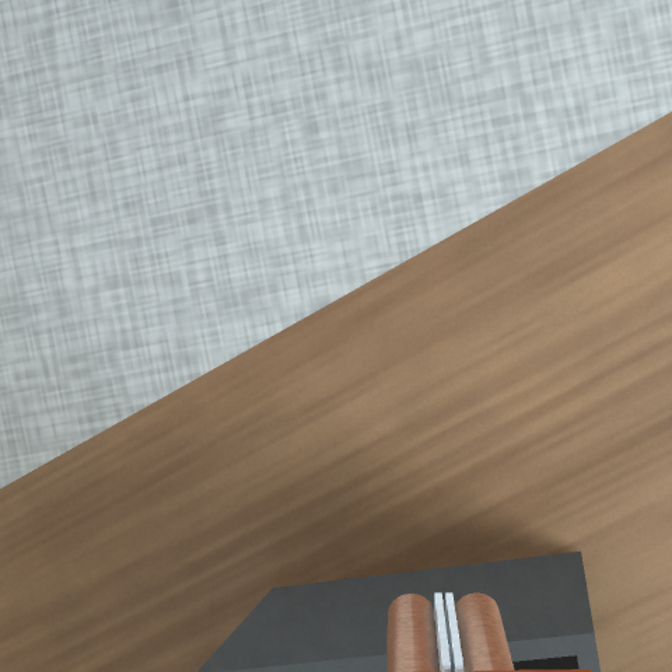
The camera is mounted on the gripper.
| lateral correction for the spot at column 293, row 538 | Left. |
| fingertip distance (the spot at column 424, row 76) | 175 millimeters. |
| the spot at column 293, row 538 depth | 290 millimeters. |
